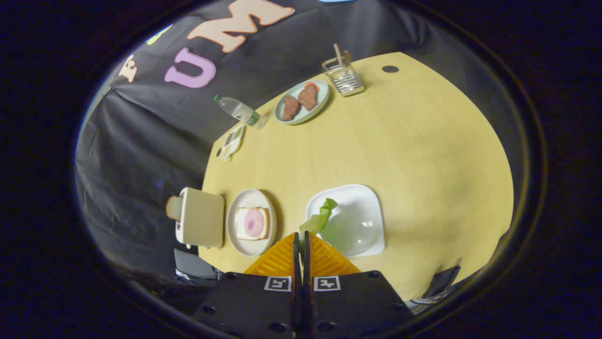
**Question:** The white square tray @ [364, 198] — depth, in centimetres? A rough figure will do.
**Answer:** Roughly 25 centimetres.

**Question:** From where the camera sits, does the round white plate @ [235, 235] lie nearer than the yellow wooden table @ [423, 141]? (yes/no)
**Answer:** No.

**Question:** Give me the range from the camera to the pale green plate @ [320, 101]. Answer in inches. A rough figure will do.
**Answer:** Roughly 16 inches.

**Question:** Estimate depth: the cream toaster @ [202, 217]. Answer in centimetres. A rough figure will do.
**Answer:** Roughly 42 centimetres.

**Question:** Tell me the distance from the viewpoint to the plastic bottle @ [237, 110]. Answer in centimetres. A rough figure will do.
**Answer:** Roughly 46 centimetres.

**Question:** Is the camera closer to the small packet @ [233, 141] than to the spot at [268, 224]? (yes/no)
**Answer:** No.

